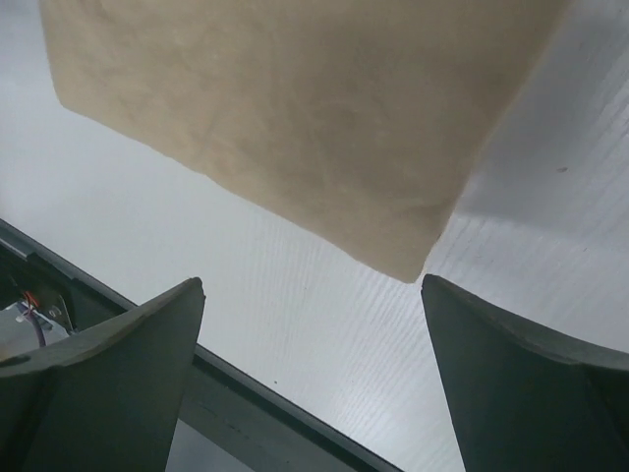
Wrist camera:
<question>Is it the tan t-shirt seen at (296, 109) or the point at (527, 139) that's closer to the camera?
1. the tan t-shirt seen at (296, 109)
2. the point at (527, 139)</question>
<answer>2</answer>
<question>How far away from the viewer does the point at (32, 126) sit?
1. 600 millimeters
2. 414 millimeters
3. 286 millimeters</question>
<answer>3</answer>
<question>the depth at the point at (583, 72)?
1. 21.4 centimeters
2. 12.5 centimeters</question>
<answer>2</answer>
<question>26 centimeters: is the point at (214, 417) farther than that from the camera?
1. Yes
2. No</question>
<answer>1</answer>
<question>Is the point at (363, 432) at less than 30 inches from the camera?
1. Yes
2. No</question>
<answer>1</answer>
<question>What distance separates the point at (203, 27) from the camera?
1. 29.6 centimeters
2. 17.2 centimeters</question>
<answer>2</answer>
